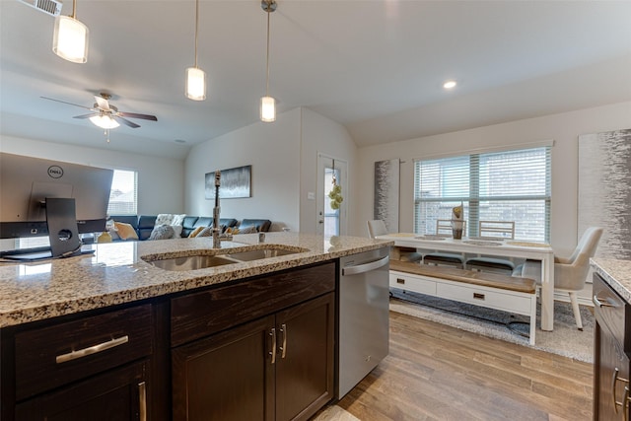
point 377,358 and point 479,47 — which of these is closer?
point 377,358

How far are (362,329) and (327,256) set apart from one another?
0.61 m

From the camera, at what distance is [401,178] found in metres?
4.82

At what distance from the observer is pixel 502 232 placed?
3.69 meters

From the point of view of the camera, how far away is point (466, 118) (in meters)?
3.96

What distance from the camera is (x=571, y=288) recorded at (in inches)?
95.0

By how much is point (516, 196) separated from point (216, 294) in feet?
14.5

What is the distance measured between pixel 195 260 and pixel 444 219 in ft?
13.3

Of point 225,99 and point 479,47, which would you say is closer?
point 479,47

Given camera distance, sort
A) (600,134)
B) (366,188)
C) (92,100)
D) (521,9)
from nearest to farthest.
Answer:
(521,9), (600,134), (92,100), (366,188)

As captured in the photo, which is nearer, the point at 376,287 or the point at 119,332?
the point at 119,332

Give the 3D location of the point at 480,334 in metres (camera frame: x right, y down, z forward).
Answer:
(1.50, 1.13, 2.31)

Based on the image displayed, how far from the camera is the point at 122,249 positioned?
134cm

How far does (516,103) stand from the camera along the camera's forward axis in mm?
3471

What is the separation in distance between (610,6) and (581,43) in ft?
1.71

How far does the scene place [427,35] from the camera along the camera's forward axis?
237cm

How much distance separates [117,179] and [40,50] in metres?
3.82

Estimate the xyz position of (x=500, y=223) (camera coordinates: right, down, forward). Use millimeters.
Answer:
(2628, 182, 3617)

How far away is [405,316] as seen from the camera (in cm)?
270

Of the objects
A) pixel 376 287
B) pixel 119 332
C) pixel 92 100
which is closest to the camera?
pixel 119 332

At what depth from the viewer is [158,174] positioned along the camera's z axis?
659 cm

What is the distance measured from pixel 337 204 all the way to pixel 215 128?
3722 mm

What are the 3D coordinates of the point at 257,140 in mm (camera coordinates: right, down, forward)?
(-1107, -1343, 4883)
